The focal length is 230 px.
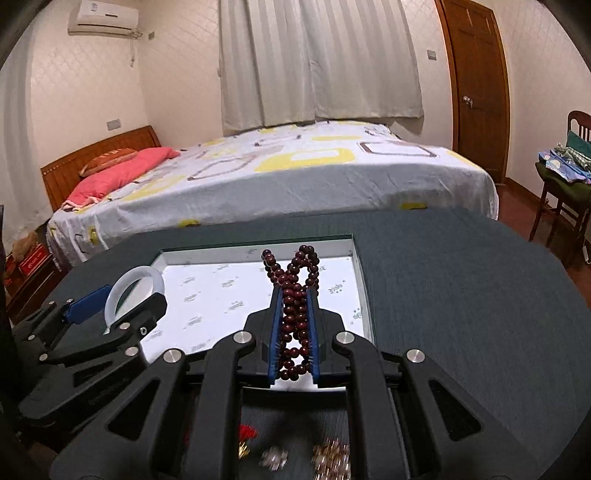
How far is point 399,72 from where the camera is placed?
1.289 m

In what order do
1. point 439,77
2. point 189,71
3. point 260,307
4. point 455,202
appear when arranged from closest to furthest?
1. point 260,307
2. point 455,202
3. point 439,77
4. point 189,71

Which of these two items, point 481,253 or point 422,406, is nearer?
point 422,406

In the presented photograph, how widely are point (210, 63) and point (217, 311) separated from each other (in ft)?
6.936

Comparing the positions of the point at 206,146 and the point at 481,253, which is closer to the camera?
the point at 481,253

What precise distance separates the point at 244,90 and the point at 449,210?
5.790 ft

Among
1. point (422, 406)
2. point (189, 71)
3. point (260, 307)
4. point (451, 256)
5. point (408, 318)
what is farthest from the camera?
point (189, 71)

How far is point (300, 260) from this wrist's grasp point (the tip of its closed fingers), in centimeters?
2.8

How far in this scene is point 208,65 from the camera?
1.466 m

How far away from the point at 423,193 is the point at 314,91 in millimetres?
1487

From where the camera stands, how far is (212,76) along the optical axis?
1.524 meters

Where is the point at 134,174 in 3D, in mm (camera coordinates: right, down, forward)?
(-975, -391, 1096)

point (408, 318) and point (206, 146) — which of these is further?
point (206, 146)

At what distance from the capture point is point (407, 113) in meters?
1.469

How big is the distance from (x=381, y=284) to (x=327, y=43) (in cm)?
182.4

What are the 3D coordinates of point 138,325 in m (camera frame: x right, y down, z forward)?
(-0.090, 0.051, 0.102)

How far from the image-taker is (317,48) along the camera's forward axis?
128.6 centimetres

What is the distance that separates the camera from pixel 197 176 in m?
0.681

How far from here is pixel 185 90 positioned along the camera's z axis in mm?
1591

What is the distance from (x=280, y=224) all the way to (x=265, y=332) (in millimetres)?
397

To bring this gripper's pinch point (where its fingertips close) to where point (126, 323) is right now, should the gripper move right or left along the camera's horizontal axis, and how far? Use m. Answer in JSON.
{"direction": "left", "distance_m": 0.097}

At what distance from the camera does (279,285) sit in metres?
0.125

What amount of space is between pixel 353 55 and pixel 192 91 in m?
1.413

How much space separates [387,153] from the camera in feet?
1.774

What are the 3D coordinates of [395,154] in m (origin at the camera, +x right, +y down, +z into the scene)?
(0.259, -0.215, 0.519)

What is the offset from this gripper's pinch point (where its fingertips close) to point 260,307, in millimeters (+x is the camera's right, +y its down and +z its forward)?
(-41, 47, 133)

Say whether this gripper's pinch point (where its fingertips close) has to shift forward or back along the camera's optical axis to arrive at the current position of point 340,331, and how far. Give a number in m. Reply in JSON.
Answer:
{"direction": "back", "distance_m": 0.045}
